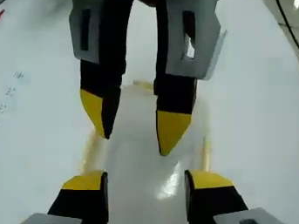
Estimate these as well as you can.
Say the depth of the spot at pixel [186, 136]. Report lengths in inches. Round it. 10 inches.
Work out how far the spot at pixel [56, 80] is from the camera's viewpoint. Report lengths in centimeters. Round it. 31 centimeters.
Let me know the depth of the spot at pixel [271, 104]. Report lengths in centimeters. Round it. 26 centimeters.
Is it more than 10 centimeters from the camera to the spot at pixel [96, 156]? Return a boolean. True
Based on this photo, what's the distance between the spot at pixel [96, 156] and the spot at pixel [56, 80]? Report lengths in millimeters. 171 millimeters.
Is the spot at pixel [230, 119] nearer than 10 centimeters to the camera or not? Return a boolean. False
